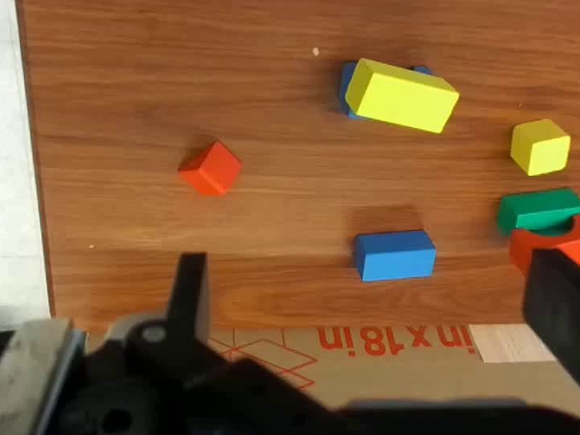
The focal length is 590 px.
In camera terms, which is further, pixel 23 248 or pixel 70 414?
pixel 23 248

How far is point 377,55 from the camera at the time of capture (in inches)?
16.28

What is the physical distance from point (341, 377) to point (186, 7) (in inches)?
13.52

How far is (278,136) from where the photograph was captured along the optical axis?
1.441 ft

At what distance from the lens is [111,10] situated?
36.9 centimetres

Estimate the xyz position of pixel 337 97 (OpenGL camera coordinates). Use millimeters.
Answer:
(34, 88, -428)

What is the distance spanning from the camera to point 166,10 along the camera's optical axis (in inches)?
14.73

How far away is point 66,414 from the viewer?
10.1cm

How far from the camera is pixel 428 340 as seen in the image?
58.9 centimetres

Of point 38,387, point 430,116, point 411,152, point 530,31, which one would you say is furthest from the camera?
point 411,152

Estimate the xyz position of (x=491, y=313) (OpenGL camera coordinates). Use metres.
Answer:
(0.202, -0.096, -0.597)

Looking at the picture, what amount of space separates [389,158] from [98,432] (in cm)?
38.3

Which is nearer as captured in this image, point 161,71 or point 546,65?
point 161,71

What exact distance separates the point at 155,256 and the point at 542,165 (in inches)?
12.41

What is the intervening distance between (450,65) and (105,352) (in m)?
0.372

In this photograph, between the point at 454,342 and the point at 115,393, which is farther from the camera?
the point at 454,342

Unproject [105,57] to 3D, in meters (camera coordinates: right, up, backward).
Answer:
(-0.123, 0.107, -0.385)

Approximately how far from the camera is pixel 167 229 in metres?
0.473

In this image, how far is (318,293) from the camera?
0.543 m

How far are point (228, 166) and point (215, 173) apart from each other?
14 millimetres

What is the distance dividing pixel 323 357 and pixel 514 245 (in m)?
0.197

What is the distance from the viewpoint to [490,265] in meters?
0.555

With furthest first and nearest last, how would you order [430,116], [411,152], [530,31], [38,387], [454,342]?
[454,342]
[411,152]
[530,31]
[430,116]
[38,387]
